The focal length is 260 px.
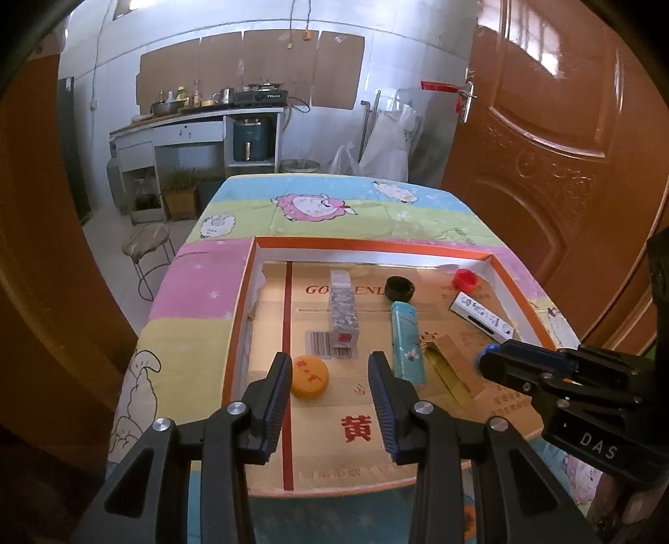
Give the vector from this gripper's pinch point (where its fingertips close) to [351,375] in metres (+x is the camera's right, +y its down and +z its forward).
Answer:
(0.015, 0.027, 0.055)

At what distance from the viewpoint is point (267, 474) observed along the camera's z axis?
0.127 meters

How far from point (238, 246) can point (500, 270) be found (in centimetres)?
33.0

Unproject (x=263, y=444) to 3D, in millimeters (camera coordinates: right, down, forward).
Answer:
(-21, 46, 67)

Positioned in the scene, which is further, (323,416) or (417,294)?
(417,294)

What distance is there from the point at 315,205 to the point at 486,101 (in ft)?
2.636

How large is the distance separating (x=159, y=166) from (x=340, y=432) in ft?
6.122

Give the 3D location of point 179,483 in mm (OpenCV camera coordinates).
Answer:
(-45, 56, 50)

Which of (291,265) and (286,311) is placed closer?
(286,311)

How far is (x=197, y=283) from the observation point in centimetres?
23.8

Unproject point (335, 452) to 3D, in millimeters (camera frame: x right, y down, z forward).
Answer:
(2, 104, 144)

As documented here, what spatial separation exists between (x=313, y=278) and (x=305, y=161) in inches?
70.85

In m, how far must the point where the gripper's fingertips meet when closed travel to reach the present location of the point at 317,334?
0.079

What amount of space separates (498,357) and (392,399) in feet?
0.298

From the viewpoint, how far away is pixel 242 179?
0.476 meters

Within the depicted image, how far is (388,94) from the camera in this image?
1.539 m

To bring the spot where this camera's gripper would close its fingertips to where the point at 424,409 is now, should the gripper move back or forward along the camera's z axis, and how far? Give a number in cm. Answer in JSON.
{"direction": "back", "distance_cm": 5.5}

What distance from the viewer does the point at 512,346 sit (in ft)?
0.457

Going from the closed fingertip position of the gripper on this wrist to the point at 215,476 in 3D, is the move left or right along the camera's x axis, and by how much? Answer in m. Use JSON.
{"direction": "left", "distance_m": 0.029}

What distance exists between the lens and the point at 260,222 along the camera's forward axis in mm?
342

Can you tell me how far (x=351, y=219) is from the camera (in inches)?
14.68

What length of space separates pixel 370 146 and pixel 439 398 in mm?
1529

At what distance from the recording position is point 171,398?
0.489 feet

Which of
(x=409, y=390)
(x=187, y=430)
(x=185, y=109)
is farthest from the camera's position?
(x=185, y=109)

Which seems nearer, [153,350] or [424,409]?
[424,409]

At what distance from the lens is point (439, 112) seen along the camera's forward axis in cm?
125.7

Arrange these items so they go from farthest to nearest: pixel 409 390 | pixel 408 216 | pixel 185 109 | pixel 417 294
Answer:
1. pixel 185 109
2. pixel 408 216
3. pixel 417 294
4. pixel 409 390
